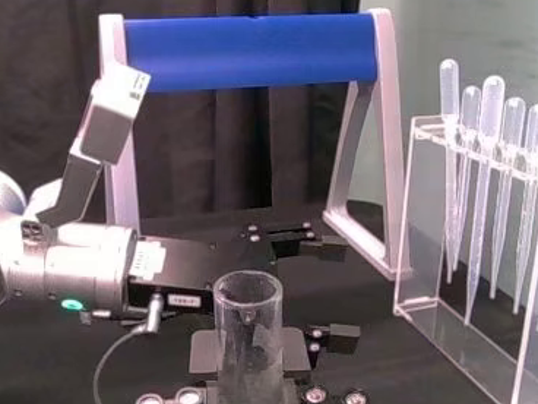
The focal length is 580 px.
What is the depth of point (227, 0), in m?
1.05
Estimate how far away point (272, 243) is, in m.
0.41
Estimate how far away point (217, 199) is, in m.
1.12
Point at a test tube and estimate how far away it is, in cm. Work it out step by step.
Pixel: (247, 296)
Endpoints: (217, 368), (283, 366)
Size in the image = sqrt((283 - 217)**2 + (368 - 366)**2) = 66 px
True size ~ 1.7 cm
Distance from the camera = focal length * true size / size in the image = 580 * 1.7 / 66 = 14.9 cm
